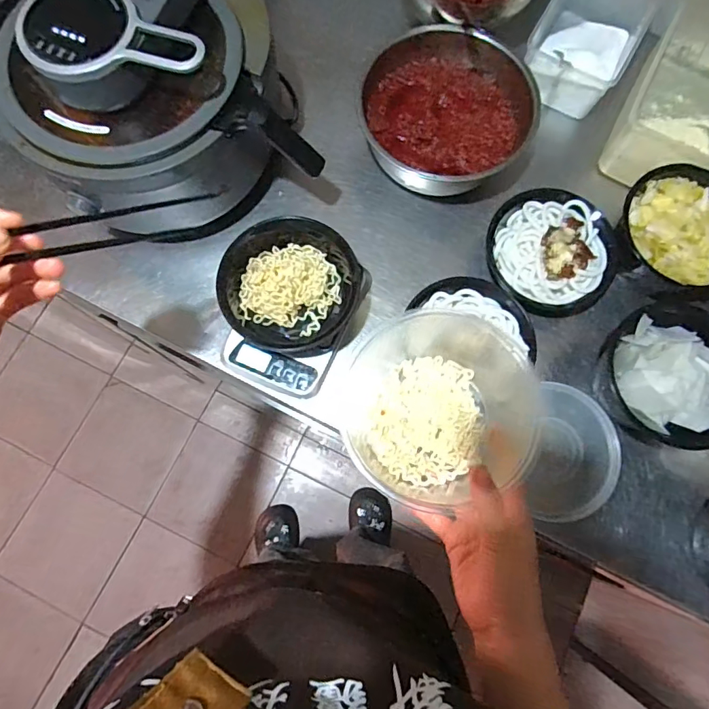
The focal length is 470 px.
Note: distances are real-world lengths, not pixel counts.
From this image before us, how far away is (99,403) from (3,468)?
0.304 m

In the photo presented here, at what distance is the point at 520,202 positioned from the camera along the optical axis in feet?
2.134

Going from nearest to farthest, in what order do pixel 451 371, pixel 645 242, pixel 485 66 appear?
pixel 451 371, pixel 645 242, pixel 485 66

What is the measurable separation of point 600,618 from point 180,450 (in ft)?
3.754

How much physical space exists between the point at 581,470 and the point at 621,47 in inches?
26.35

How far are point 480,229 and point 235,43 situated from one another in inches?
15.15

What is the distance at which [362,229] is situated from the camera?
2.254ft

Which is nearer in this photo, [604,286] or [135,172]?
[135,172]

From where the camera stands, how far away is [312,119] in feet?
2.343

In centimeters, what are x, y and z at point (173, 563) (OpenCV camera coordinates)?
(-52.1, 60.1, 135.6)

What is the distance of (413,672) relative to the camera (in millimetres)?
267

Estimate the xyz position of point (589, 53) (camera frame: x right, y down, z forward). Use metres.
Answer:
(0.370, -0.474, 0.741)

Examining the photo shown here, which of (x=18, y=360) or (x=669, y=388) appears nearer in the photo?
(x=669, y=388)

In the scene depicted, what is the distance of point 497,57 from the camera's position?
0.685 m

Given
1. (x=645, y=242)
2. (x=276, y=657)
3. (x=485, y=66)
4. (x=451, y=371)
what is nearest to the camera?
(x=276, y=657)

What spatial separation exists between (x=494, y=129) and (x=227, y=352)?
488 mm

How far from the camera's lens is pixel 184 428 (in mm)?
1427

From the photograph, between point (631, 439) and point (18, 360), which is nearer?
point (631, 439)

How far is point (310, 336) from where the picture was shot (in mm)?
604

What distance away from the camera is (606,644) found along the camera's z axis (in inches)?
34.85

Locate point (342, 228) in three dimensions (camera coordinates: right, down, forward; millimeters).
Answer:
(-17, -183, 684)

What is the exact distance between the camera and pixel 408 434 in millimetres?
439

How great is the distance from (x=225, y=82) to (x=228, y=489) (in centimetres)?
116.1
